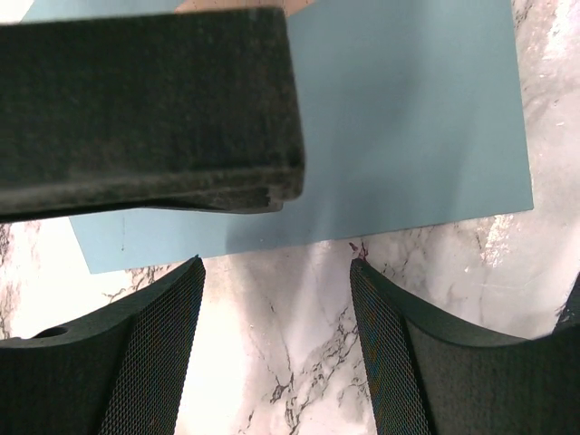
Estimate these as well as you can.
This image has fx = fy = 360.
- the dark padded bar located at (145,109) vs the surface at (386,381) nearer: dark padded bar located at (145,109)
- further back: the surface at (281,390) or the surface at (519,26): surface at (281,390)
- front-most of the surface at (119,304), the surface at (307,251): surface at (119,304)
